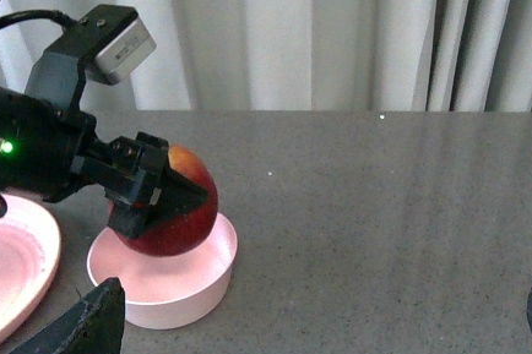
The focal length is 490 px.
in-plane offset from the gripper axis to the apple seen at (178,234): left: 8.8cm, down: 14.5cm
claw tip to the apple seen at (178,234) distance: 27.6cm
